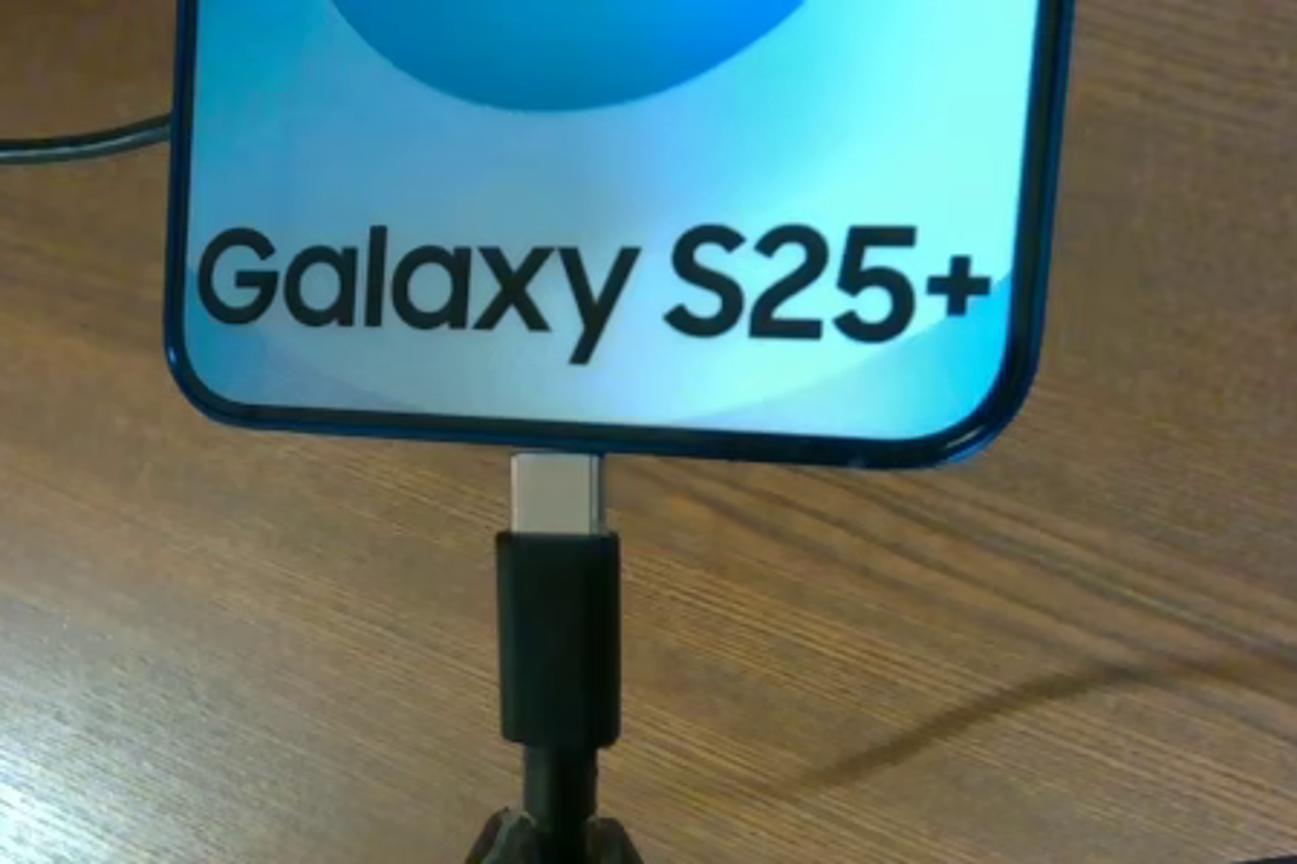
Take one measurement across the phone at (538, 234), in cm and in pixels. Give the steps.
Real size ≈ 7.7 cm
Edges: (171, 234), (1047, 234)
Size in the image = 1047 - 171 = 876 px
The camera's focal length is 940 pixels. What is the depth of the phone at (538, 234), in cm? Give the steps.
Depth = focal length · real size / size in the image = 940 · 7.7 / 876 = 8.3 cm
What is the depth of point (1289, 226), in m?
0.277
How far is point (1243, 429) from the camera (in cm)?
26.9
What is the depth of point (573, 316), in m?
0.079
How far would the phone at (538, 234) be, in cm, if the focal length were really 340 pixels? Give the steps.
Depth = focal length · real size / size in the image = 340 · 7.7 / 876 = 3.0 cm
